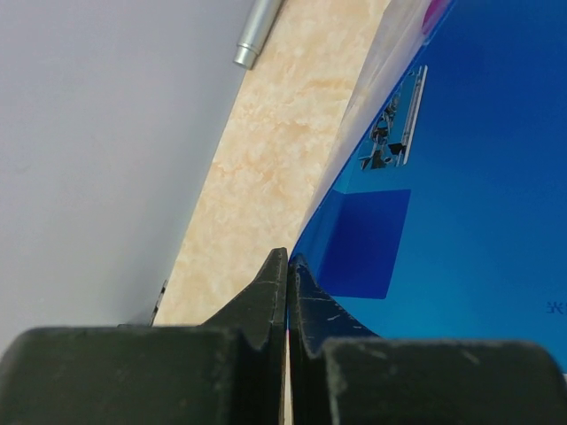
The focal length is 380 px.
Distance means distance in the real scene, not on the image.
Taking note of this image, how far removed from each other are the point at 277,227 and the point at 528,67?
247 mm

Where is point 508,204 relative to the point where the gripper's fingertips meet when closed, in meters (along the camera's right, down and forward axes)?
(0.138, -0.025, 0.084)

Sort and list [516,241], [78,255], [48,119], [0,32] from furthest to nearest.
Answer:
[78,255], [48,119], [0,32], [516,241]

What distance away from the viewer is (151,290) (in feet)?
1.86

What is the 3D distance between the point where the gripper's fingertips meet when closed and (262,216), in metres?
0.26

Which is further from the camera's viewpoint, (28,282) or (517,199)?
(28,282)

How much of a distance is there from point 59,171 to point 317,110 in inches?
12.16

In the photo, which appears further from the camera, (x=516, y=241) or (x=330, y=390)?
(x=516, y=241)

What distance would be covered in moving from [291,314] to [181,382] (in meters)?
0.06

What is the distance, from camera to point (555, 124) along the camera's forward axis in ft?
0.76

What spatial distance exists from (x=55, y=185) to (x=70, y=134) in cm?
6.3

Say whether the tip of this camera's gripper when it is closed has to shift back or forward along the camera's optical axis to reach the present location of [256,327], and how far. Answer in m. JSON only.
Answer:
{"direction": "back", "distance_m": 0.071}

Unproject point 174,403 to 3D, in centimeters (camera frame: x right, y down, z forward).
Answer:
(-0.8, 1.5, 3.0)

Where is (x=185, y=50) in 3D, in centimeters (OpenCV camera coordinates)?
(-12.9, -21.5, 50.5)

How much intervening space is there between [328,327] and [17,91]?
1.513ft

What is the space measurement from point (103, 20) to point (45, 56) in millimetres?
76

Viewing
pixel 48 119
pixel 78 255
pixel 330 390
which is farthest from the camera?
pixel 78 255

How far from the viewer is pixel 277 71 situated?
45.7 cm

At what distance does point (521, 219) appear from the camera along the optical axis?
22.8 centimetres

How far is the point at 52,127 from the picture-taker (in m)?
0.43

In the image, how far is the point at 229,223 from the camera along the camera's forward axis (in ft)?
1.46

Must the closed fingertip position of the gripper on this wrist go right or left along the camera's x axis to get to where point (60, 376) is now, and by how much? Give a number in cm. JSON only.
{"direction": "left", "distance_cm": 1.9}

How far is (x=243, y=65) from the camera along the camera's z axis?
48.2 centimetres

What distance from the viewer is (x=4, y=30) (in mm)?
383

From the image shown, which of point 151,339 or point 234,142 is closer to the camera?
point 151,339

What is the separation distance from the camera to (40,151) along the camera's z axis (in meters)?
0.43

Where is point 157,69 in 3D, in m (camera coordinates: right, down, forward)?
(-0.161, -0.183, 0.488)
